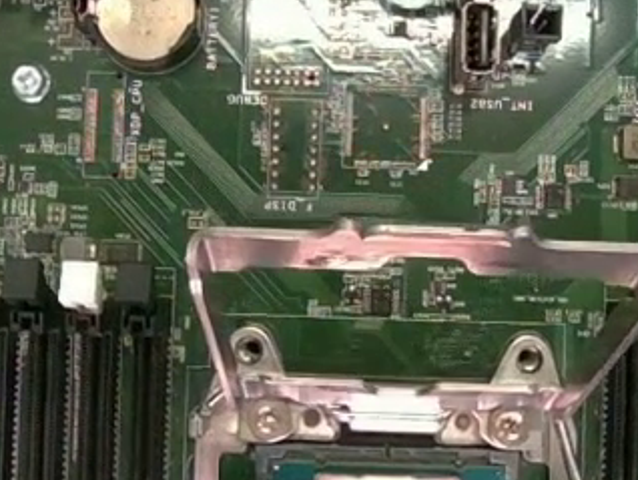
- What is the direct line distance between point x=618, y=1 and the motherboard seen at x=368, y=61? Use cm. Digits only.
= 5.4
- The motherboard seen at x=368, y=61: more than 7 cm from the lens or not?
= yes
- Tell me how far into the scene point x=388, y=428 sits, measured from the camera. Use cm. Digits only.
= 15.4
